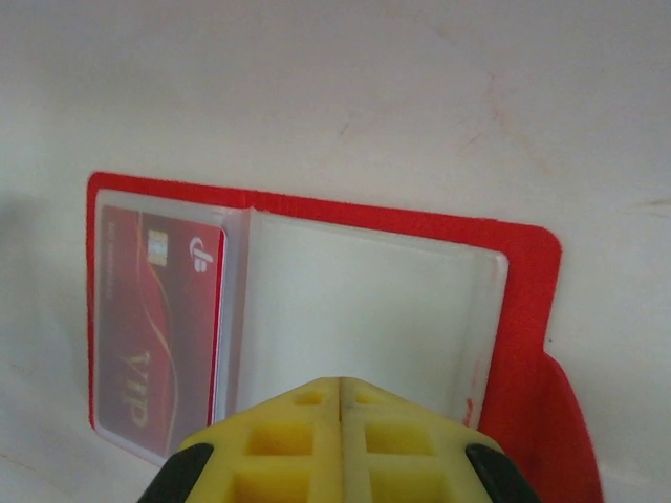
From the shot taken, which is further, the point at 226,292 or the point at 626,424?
the point at 226,292

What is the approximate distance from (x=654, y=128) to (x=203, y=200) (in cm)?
11.9

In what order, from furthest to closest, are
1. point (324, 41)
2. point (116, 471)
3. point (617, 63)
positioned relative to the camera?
point (116, 471)
point (324, 41)
point (617, 63)

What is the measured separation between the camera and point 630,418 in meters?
0.09

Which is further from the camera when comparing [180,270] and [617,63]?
[180,270]

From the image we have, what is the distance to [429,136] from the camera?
0.348 feet

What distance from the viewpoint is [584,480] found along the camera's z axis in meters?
0.09

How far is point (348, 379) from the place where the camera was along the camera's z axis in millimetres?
90

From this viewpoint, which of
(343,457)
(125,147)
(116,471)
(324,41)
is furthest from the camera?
(116,471)

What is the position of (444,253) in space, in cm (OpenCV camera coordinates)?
(2.8, 0.0, 10.6)

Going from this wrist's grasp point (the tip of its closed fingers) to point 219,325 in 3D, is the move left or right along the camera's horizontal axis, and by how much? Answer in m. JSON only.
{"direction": "left", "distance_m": 0.037}

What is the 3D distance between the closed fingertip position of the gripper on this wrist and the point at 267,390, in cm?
4.7

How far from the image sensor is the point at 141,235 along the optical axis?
13.7 cm

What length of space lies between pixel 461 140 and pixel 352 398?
0.220ft

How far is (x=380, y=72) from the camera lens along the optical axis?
0.359 feet

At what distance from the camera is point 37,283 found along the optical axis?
0.590 ft

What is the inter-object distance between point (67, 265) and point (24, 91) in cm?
7.5

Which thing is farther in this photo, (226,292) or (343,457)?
(226,292)

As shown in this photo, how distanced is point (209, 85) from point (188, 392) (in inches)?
3.97

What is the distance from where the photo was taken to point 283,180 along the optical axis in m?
0.12

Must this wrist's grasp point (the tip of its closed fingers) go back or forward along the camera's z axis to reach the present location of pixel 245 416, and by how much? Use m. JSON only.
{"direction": "back", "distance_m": 0.021}

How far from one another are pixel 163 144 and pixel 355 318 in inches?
3.53

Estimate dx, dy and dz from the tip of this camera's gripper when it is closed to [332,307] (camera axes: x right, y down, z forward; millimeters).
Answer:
(-2, -17, 28)

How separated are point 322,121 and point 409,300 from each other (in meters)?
0.06

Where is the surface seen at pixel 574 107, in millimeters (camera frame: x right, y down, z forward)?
(54, -33, 92)

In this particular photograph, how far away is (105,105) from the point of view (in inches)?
5.98

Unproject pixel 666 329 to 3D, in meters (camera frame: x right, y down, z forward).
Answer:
(0.073, 0.017, 0.089)
